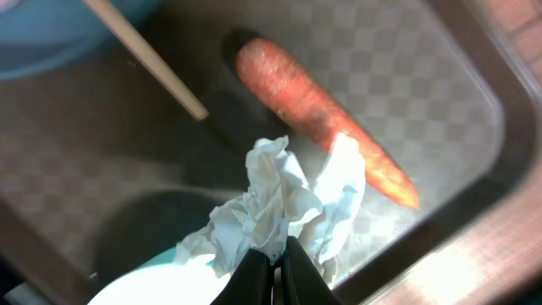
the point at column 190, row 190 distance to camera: 0.173 m.
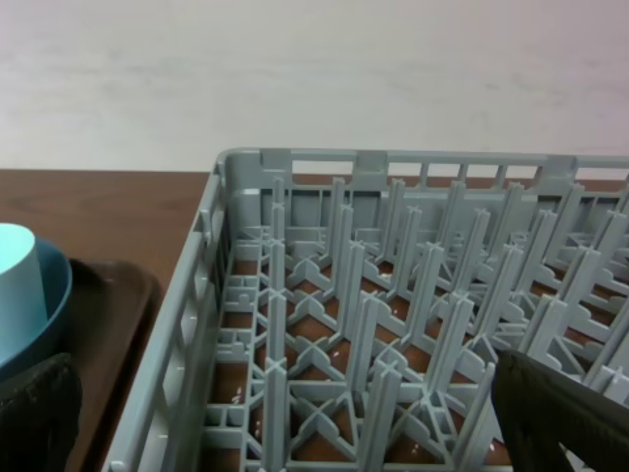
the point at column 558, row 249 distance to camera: 0.444 m.
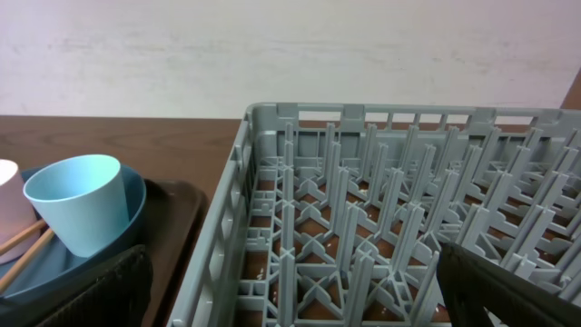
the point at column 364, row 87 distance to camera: 0.578 m.
